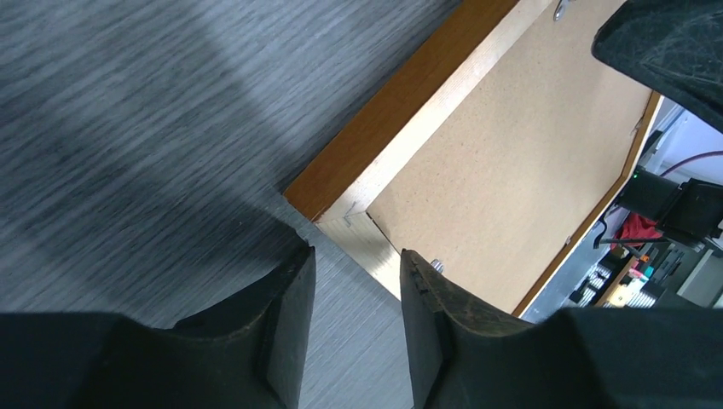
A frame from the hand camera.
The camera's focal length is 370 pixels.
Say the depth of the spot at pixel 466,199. 19.0 cm
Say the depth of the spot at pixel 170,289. 11.4 cm
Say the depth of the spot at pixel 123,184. 8.9 cm
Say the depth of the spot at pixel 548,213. 33.5 cm
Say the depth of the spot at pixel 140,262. 10.3 cm
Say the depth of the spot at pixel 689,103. 9.5 cm
